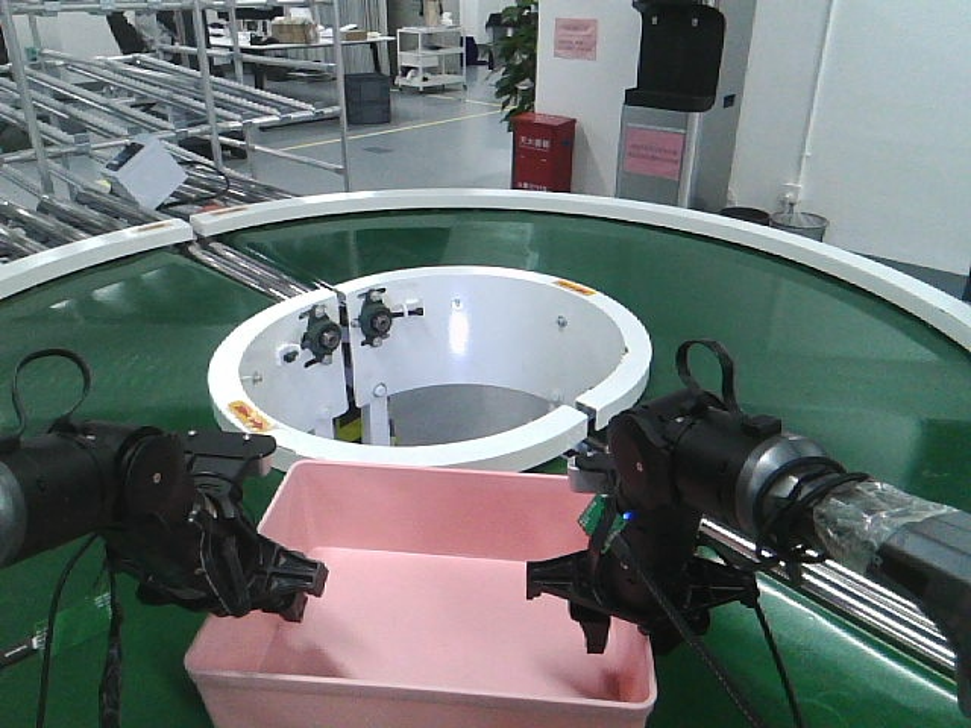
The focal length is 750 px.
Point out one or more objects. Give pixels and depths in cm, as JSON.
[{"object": "white outer conveyor rim", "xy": [932, 294], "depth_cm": 124.4}, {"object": "green curved conveyor belt", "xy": [836, 360], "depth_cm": 113.5}, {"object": "grey control box", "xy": [147, 164], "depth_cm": 196.6}]
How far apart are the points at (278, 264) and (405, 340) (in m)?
0.360
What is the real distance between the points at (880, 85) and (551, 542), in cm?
318.1
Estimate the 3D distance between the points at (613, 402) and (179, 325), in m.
0.752
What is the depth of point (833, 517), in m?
0.320
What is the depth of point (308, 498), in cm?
72.7
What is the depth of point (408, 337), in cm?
138.1
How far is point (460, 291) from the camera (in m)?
1.361
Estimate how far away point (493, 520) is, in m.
0.721
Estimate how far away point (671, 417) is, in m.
0.428
